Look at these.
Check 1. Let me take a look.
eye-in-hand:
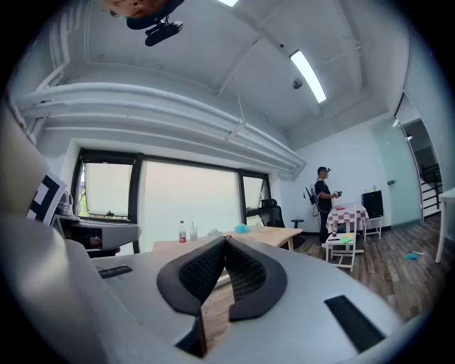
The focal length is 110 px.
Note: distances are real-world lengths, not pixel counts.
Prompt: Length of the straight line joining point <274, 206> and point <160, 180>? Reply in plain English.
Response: That's roughly 6.4 feet.

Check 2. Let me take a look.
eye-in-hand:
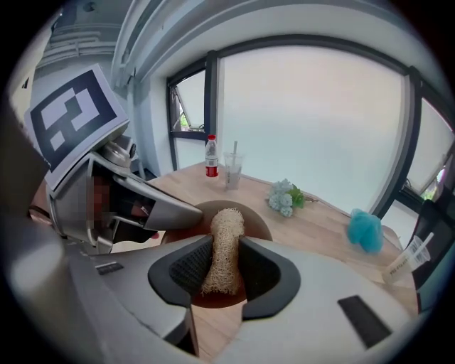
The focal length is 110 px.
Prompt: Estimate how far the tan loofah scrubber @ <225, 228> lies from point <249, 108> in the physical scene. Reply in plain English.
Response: Estimated: 3.2 feet.

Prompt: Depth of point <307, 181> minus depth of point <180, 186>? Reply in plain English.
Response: Estimated 0.8 feet.

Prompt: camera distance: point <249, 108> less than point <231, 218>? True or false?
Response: false

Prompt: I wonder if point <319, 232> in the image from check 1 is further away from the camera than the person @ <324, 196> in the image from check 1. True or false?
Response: true

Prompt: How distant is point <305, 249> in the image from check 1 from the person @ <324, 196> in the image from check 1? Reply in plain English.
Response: 3.7 feet

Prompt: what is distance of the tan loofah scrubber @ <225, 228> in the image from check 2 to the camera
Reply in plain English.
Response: Roughly 0.3 feet from the viewpoint.

